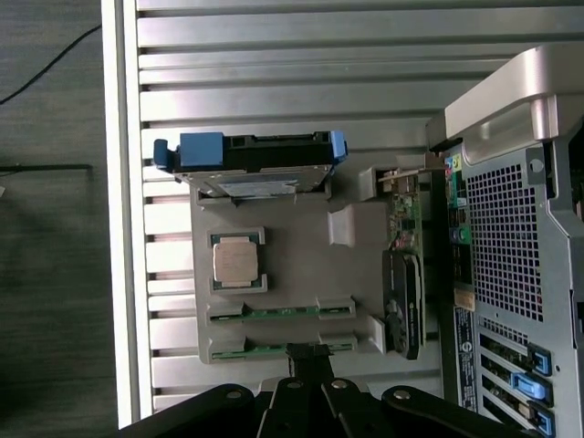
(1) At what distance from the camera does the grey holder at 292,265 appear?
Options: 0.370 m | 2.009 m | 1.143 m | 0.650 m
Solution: 0.370 m
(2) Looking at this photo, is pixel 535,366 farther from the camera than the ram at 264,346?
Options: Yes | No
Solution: No
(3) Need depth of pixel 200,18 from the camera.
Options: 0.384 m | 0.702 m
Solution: 0.384 m
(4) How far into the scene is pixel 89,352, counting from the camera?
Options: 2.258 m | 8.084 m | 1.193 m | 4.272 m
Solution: 1.193 m
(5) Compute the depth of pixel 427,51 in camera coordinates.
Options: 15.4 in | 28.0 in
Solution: 15.4 in
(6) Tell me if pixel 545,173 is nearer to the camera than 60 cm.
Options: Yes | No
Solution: Yes
